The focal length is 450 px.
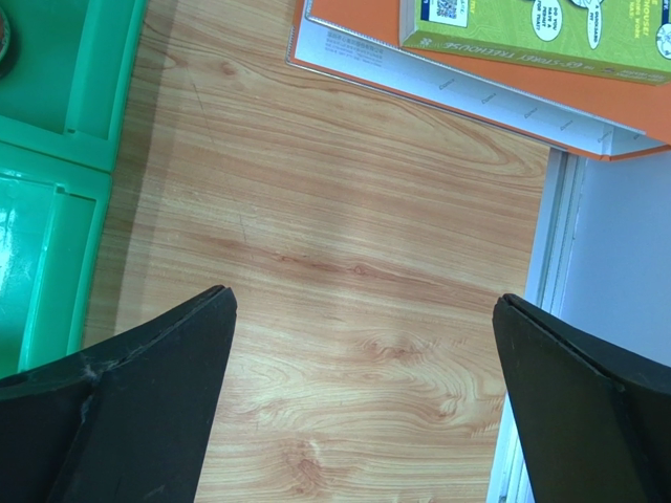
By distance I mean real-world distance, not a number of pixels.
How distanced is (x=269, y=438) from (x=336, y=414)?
0.157ft

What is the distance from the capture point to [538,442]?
0.354ft

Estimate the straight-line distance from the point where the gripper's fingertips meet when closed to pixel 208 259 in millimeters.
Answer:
175

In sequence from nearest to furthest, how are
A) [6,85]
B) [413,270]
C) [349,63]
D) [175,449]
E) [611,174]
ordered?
[175,449]
[6,85]
[349,63]
[413,270]
[611,174]

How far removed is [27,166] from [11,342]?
0.113 meters

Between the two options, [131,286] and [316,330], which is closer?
[131,286]

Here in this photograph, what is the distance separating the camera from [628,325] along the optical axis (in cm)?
35.2

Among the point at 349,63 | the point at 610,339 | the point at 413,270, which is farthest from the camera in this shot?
the point at 610,339

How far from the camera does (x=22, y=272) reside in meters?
0.269

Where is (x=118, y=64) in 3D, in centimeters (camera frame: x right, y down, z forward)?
(-11.5, -10.0, 24.8)

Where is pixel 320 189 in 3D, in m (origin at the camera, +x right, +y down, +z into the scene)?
(-0.010, -0.043, 0.316)

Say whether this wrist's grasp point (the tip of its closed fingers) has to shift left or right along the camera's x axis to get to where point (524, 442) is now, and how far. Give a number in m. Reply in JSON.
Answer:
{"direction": "right", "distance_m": 0.041}

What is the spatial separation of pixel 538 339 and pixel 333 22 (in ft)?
0.702

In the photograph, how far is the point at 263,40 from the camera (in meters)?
0.302

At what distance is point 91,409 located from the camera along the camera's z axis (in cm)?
7.6

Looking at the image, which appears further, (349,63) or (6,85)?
(349,63)

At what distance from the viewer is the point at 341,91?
0.317 m

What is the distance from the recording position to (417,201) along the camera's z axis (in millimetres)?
336

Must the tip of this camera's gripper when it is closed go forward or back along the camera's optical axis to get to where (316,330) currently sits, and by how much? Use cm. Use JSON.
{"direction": "forward", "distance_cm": 17.0}

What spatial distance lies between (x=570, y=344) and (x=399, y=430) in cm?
27.1

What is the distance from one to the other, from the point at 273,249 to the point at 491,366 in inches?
7.83

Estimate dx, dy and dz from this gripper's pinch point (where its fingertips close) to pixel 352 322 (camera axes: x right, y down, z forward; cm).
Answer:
(0.3, 3.4, 17.7)

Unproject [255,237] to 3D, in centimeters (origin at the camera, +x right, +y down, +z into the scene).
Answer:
(-5.3, -1.0, 30.6)

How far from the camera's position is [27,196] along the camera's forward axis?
0.881 feet

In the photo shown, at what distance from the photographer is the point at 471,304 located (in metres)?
0.352

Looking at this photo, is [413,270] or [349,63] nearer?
[349,63]

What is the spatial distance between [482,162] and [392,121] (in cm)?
8.2
